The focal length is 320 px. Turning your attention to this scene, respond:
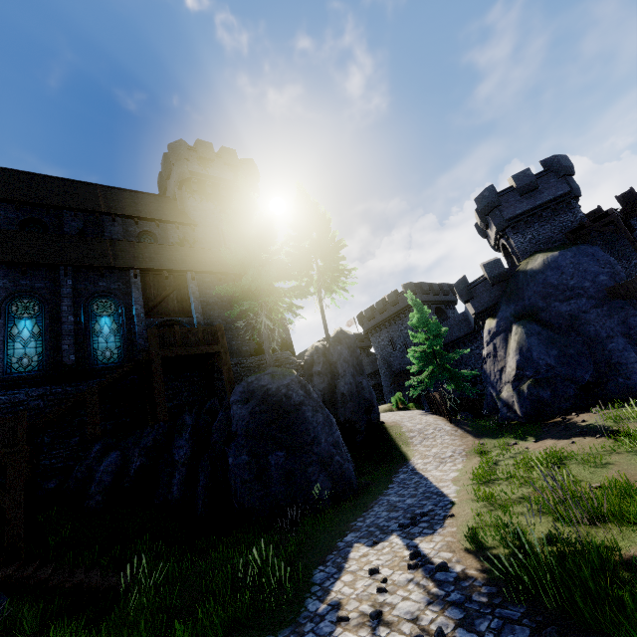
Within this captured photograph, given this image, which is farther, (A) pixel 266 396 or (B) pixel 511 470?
(A) pixel 266 396

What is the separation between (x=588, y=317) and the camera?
18.9m

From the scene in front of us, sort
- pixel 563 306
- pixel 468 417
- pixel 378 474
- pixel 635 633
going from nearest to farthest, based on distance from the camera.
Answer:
1. pixel 635 633
2. pixel 378 474
3. pixel 563 306
4. pixel 468 417

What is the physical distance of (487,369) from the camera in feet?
78.7

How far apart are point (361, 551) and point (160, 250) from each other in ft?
64.1

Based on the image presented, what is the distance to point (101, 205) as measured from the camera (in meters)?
21.7

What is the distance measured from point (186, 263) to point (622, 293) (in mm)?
25867

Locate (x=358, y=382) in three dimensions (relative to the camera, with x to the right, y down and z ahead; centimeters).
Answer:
(261, 416, 2066)

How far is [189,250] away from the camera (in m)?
21.8

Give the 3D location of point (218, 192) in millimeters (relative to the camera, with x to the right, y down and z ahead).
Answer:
(-8720, -10976, 27766)

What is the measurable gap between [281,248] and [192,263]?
5.81 metres

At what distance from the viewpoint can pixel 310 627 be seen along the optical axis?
5.68 m

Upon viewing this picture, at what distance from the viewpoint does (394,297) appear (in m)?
44.3

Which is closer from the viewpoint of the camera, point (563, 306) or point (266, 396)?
point (266, 396)

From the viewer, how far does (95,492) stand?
11641mm

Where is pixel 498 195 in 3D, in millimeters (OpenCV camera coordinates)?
(14886, -10185, 26391)

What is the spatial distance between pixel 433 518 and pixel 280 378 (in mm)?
7945

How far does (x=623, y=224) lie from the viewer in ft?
68.4

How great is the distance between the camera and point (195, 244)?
24344 millimetres

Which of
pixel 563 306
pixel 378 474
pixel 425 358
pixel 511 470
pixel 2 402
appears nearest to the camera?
pixel 511 470

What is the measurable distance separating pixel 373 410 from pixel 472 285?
14677 millimetres

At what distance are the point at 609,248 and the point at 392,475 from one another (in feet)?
78.4
